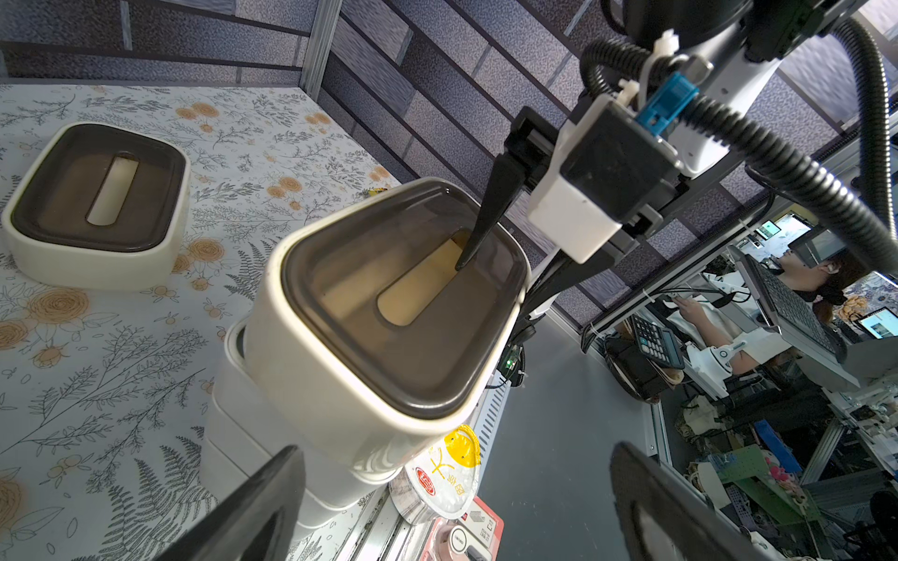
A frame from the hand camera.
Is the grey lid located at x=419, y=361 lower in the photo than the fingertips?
No.

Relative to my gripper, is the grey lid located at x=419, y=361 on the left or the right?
I'm going with left.

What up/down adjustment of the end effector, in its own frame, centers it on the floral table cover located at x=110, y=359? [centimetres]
Go 12.5 centimetres down.

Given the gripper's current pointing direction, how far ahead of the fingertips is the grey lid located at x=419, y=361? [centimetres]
Roughly 5.7 centimetres.

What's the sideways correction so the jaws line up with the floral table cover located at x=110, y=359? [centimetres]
About 34.8 centimetres left.

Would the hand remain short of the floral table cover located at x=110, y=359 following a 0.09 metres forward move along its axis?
Yes

